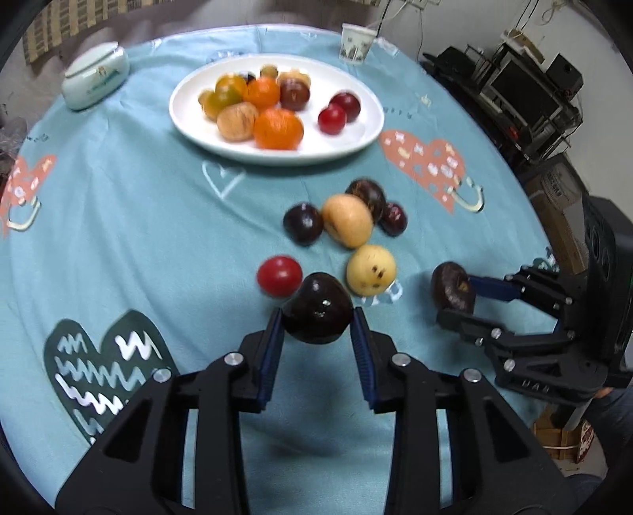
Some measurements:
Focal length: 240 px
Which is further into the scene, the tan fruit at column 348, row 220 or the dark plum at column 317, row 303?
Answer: The tan fruit
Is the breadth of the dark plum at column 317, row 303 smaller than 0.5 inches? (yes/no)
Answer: No
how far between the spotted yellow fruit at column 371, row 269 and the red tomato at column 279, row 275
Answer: About 2.5 inches
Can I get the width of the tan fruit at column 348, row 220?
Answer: About 1.8 inches
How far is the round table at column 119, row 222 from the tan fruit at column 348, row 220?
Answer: About 7.8 inches
